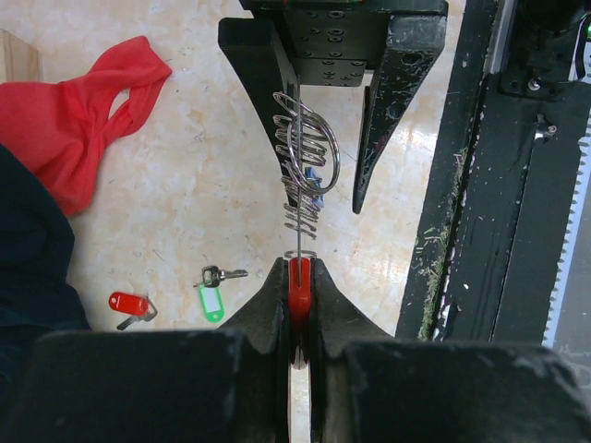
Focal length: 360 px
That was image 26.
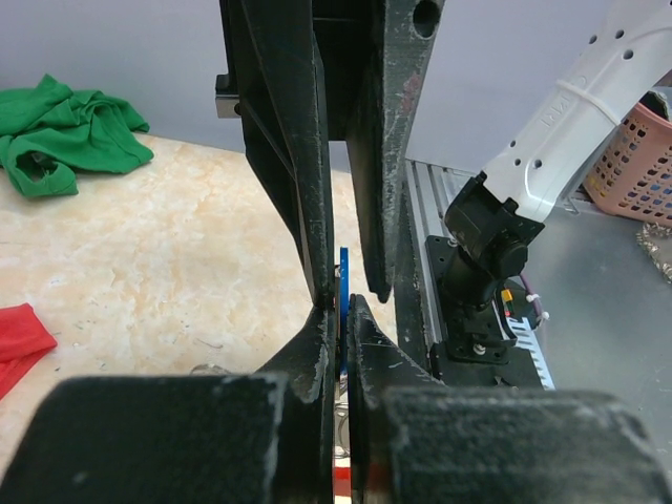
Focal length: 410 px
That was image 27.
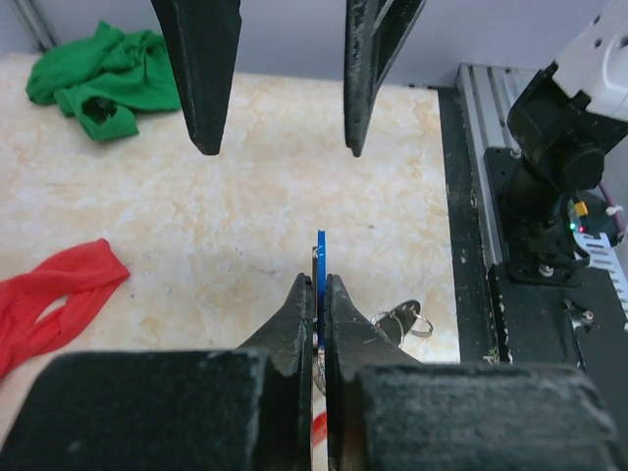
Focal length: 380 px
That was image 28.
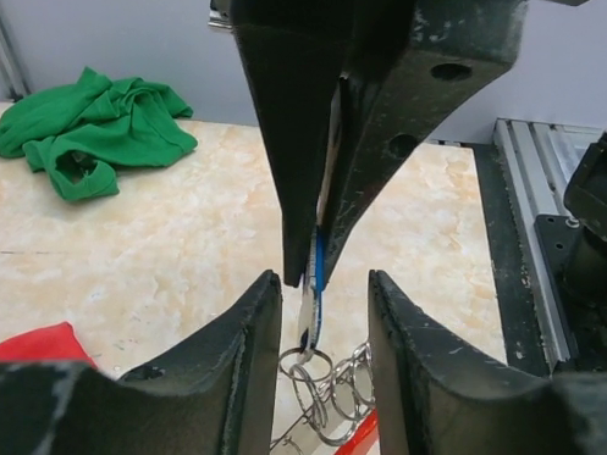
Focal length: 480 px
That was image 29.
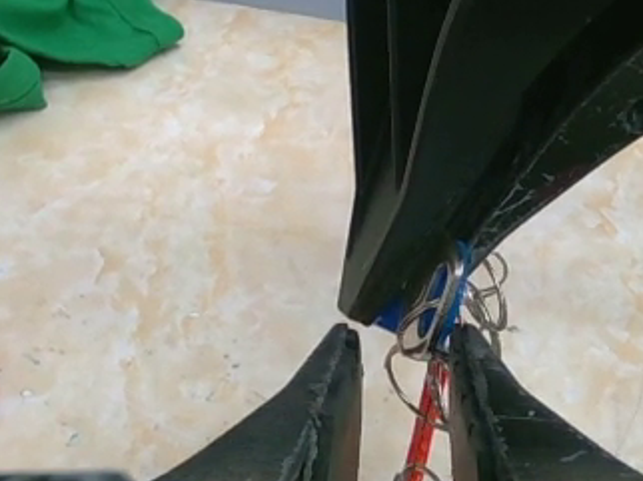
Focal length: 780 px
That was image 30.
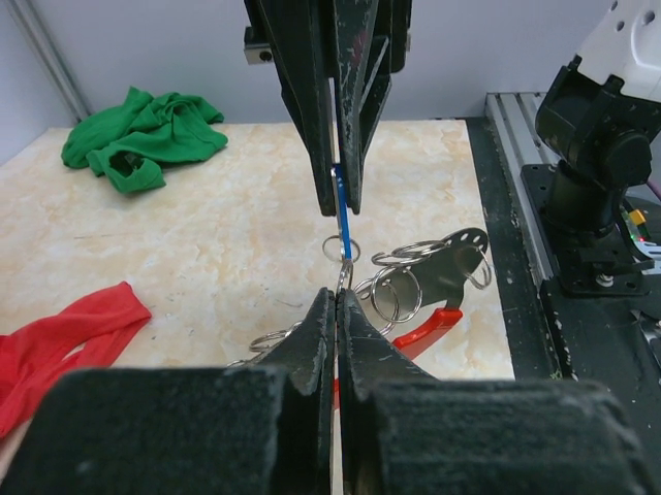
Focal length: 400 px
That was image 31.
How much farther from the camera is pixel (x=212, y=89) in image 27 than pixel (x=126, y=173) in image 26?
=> 23.5 cm
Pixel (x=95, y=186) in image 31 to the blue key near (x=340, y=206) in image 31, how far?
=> ~51.7 cm
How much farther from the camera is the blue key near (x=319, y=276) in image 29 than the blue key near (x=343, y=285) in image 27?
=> 2.6 cm
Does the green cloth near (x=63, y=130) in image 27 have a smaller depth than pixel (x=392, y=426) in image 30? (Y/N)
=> N
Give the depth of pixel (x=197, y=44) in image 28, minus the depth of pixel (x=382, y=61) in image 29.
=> 2.6 cm
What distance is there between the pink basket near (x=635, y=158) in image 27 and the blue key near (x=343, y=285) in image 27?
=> ~74.3 cm
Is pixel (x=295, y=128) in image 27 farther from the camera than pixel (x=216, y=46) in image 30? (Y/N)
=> N
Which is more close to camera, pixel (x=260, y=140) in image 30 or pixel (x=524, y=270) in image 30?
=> pixel (x=524, y=270) in image 30
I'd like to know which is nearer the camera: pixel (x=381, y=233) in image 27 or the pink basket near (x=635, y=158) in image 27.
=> pixel (x=381, y=233) in image 27
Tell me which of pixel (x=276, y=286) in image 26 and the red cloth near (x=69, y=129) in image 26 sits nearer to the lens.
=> pixel (x=276, y=286) in image 26
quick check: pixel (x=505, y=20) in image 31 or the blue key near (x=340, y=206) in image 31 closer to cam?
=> the blue key near (x=340, y=206) in image 31
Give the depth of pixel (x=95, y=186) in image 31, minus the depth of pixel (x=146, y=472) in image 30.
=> 21.0 cm
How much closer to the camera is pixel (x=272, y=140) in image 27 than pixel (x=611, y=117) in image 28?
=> 15.9 cm
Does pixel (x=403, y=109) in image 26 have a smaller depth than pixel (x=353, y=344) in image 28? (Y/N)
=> N
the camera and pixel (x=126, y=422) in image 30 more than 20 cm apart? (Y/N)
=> Y
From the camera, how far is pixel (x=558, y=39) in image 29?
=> ~57.9 cm
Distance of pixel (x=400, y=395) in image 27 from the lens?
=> ~3.4 cm
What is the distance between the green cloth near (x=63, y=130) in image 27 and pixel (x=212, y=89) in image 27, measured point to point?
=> ~22.3 cm
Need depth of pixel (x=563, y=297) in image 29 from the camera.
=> ~40.8 cm
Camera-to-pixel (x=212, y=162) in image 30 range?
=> ~49.1 cm
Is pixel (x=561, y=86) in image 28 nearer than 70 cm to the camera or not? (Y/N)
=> Y
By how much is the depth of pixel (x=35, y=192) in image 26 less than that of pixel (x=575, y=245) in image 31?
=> 5.2 cm
